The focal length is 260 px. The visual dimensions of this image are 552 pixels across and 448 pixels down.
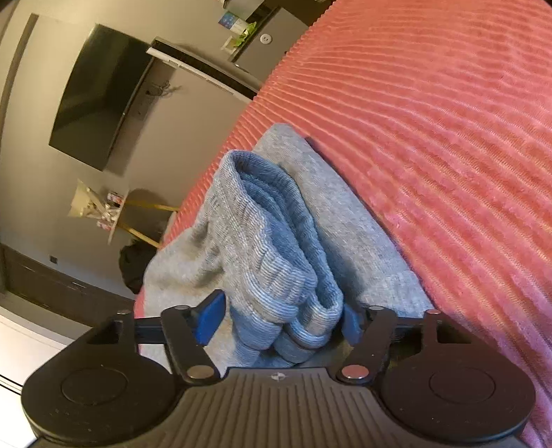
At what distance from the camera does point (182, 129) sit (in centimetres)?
172.2

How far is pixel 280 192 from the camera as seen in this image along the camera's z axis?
0.181 m

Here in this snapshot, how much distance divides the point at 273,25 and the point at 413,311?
141.8 cm

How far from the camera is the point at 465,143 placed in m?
0.131

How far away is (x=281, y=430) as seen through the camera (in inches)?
1.55

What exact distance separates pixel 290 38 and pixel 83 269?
271.0cm

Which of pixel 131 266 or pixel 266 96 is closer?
pixel 266 96

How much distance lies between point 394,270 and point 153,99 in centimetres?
190.1

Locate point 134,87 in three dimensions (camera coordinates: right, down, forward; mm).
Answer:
(-918, -893, 1357)

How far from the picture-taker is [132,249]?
1913mm

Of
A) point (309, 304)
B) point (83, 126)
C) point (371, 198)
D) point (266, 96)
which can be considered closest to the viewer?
point (309, 304)

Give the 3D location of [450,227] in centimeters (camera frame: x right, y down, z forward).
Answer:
(10.0, 0.1, 12.7)

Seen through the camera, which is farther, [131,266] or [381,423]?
[131,266]

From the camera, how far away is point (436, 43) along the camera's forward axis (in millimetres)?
173

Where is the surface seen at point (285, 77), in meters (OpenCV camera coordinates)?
(0.017, -0.272, 0.431)

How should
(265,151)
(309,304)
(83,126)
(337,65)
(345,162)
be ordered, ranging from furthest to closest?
(83,126)
(337,65)
(265,151)
(345,162)
(309,304)

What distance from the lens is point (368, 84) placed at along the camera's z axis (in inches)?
9.32

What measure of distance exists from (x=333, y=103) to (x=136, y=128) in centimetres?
180.9

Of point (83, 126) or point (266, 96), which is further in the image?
point (83, 126)

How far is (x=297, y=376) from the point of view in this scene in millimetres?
57

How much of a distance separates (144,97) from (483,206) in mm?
1943

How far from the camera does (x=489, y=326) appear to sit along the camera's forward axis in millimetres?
88

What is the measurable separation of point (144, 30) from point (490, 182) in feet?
6.104
